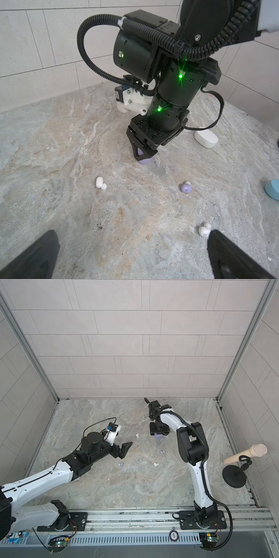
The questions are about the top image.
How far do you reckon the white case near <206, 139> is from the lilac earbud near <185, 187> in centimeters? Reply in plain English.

Looks like 15.1 centimetres.

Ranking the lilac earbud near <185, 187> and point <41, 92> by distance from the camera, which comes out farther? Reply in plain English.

That would be point <41, 92>.

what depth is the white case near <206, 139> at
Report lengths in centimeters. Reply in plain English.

About 41.3 centimetres from the camera.

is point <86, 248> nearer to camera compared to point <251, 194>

yes

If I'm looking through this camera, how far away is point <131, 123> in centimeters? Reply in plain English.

Roughly 27.8 centimetres from the viewpoint.

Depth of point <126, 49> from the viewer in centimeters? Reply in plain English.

Maybe 21.5 centimetres.

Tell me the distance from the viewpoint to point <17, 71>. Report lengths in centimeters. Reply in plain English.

Around 40.8 centimetres.

